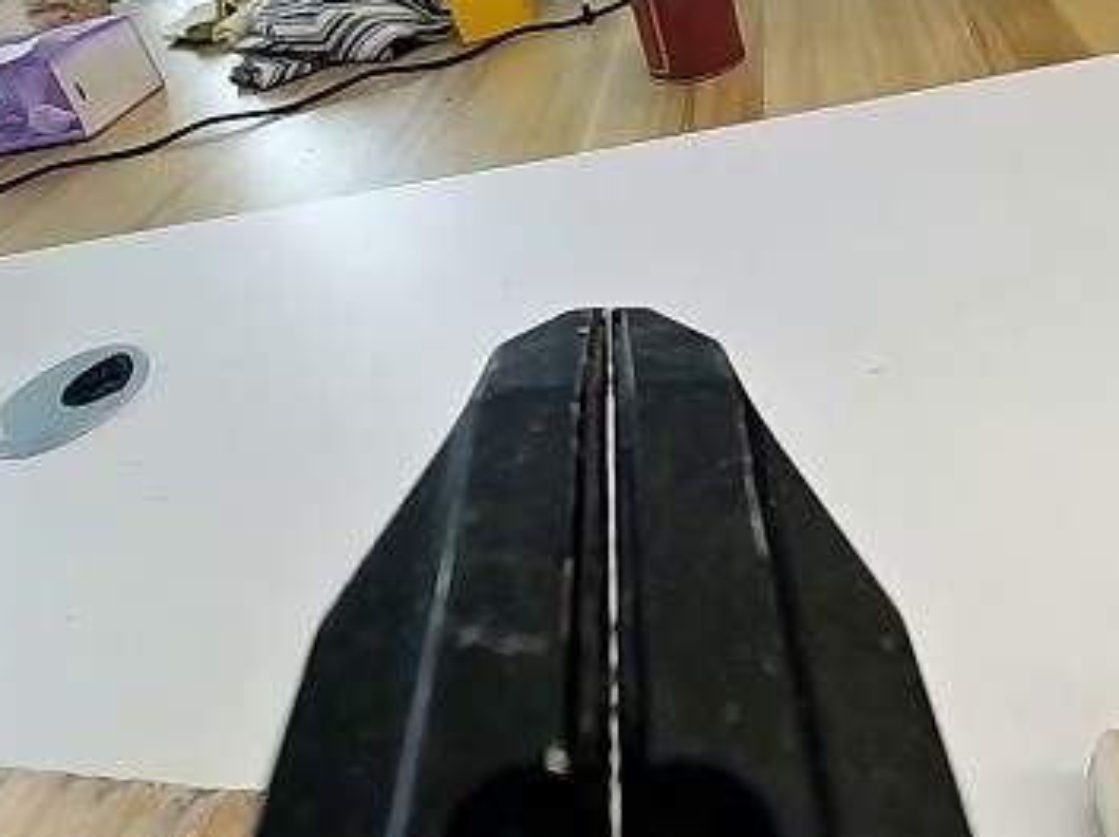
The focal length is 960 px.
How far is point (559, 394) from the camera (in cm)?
7.7
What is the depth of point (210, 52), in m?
0.82
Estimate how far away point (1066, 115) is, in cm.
35.2
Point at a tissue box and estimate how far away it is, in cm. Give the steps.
Position in the image: (61, 84)
Edges: (14, 38), (35, 147)
Span in pixels = √((35 − 14)² + (147 − 38)²) = 111 px
True span ≈ 7.6 cm
Distance from the camera = focal length × true span ÷ span in pixels = 960 × 7.6 ÷ 111 = 65.7 cm
